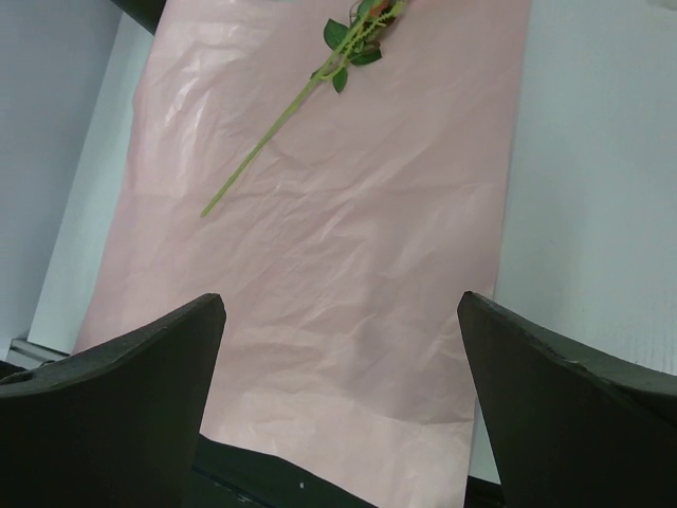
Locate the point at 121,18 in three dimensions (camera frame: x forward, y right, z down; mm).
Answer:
(830, -451, -483)

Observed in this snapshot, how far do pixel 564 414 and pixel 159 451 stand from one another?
91 mm

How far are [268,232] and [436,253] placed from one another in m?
0.195

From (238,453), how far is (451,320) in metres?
0.245

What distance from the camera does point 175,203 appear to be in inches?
22.05

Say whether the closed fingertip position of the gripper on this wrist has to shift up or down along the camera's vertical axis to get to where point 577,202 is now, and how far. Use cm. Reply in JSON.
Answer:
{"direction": "up", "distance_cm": 5.5}

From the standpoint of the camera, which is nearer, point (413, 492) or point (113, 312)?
point (413, 492)

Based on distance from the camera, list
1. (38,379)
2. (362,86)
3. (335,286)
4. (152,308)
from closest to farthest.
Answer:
(38,379) < (335,286) < (362,86) < (152,308)

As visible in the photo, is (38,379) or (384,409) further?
(384,409)

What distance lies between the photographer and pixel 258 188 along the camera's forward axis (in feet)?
1.564

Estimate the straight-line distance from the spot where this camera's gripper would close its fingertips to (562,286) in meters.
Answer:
0.203

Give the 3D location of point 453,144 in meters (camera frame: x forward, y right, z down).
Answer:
(0.355, 0.095, -0.096)

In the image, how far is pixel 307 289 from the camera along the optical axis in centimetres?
39.8

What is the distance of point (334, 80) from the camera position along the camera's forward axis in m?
0.450

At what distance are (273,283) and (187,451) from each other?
31.2cm

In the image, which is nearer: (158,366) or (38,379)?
(38,379)

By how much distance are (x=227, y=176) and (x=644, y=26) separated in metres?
0.426

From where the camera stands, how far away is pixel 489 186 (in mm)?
328

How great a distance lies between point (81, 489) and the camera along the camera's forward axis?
0.239ft

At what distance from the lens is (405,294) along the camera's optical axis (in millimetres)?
343

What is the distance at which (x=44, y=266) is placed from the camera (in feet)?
2.448

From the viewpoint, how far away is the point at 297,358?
14.94 inches

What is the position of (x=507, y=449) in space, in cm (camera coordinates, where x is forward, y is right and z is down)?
(10.9, 4.4, 5.1)

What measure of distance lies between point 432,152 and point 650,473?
0.330 metres

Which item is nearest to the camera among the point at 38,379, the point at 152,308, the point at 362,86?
the point at 38,379

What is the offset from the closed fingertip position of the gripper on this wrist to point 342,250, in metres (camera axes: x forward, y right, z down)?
(0.240, 0.000, -0.023)

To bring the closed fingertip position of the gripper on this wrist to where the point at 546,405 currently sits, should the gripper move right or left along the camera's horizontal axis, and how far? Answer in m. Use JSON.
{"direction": "right", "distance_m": 0.044}
